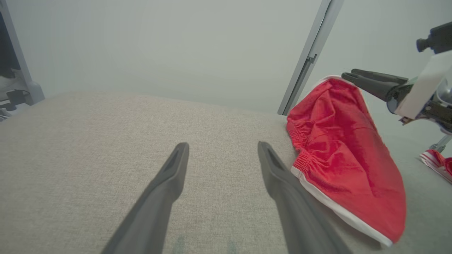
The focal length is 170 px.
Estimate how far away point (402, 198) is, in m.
0.20
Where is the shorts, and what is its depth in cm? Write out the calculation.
Position in the image: (339, 152)
Opposite edges: (308, 94), (379, 241)
Size in the image = √((379 - 308)² + (241 - 94)²) = 163 px
Real size ≈ 25.1 cm
Distance = focal length × real size / size in the image = 170 × 25.1 / 163 = 26.2 cm
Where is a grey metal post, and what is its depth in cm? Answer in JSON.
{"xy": [307, 59], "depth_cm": 65.6}
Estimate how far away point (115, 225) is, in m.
0.15
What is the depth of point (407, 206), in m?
0.24
